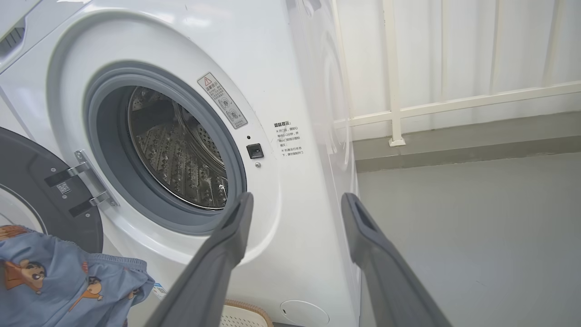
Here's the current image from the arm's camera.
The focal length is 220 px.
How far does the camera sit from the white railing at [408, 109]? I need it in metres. Looks like 0.904 metres.
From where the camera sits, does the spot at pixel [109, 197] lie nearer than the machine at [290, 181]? No
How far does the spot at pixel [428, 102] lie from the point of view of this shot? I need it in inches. Somewhere near 34.9 inches.
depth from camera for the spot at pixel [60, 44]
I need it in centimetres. Somewhere near 29.9 centimetres.
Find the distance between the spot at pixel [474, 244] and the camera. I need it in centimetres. 55.3 centimetres, roughly.
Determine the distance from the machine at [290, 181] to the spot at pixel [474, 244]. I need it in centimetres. I get 57.0 centimetres.
